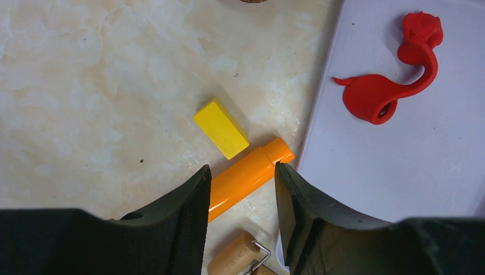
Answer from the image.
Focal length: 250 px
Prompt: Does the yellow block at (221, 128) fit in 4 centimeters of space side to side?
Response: yes

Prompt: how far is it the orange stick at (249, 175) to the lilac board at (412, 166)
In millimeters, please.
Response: The distance is about 173 millimeters.

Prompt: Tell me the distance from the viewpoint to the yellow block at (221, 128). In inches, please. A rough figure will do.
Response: Depth: 8 inches.

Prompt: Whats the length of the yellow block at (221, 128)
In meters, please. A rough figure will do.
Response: 0.05 meters end to end.

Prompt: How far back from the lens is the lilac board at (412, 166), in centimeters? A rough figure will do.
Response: Approximately 25 centimeters.

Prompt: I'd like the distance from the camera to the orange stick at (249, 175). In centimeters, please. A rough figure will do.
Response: About 22 centimeters.

